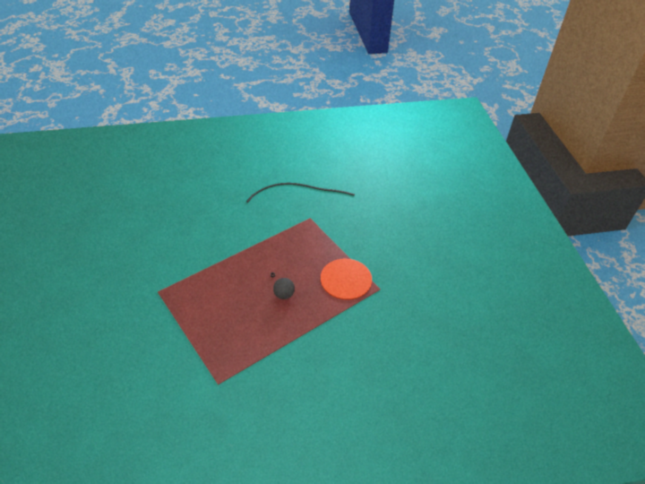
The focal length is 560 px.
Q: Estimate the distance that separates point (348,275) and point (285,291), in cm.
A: 14.6 centimetres
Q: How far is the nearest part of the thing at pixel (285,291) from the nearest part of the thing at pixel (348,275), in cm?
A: 6.0 centimetres
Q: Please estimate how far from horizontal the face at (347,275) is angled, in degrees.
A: 0 degrees
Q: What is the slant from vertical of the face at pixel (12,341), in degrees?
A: 90 degrees
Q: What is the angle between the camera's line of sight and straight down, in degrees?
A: 43 degrees
